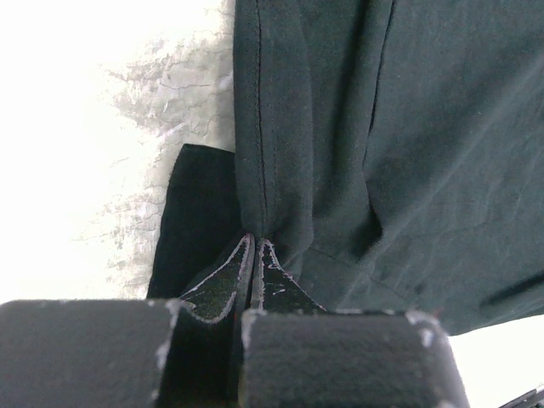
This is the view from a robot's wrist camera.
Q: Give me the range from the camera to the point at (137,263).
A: approx. 6.2 in
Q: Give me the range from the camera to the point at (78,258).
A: approx. 5.7 in
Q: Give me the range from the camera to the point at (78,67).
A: approx. 4.8 in
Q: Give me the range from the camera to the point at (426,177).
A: approx. 7.6 in
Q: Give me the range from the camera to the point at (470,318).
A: approx. 12.6 in
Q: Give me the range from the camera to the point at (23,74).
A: approx. 4.6 in
